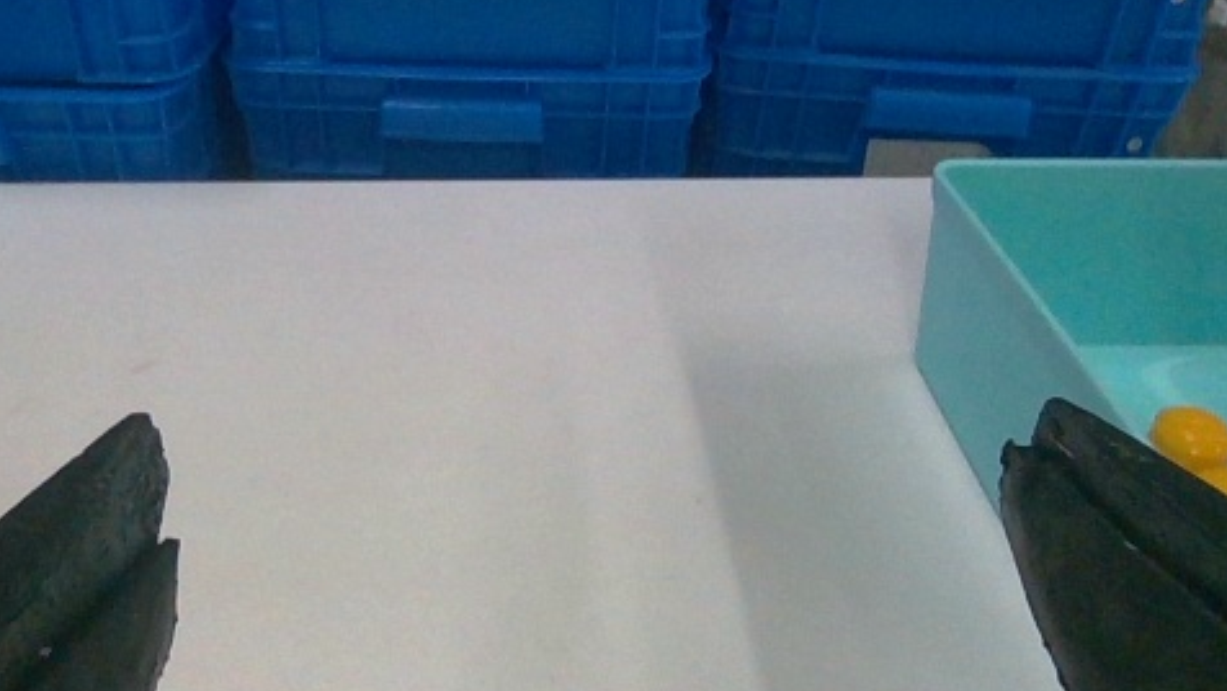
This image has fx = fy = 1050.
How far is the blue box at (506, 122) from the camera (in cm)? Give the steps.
Real size: about 28.8 cm
Endpoints: (244, 117), (690, 127)
Apparent size = sqrt((690 - 244)^2 + (127 - 117)^2) = 446 px
Depth = focal length * real size / apparent size = 1050 * 28.8 / 446 = 67.8 cm
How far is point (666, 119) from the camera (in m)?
0.669
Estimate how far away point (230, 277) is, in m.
0.545
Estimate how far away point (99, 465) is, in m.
0.090
